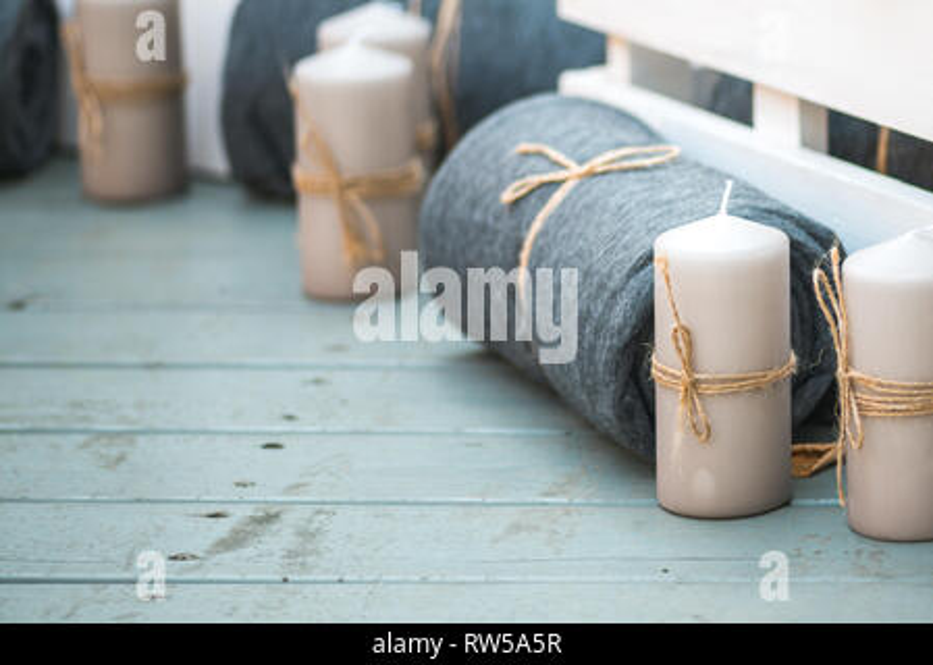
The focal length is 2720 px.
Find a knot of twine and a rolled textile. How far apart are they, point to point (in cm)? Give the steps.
Knot of twine: at (352, 190), depth ≈ 170.5 cm
Rolled textile: at (603, 250), depth ≈ 135.7 cm
Difference across the image ≈ 14.8 cm
Depth difference = 170.5 − 135.7 = 34.8 cm
Straight-line distance = √(difference across the image² + depth difference²) = √(14.8² + 34.8²) = 37.8 cm
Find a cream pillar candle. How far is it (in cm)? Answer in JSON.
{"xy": [726, 341], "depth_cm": 127.0}
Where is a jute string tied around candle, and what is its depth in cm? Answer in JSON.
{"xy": [697, 379], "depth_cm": 127.2}
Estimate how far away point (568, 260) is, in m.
1.385
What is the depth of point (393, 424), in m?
1.453
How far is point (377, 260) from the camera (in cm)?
171.6
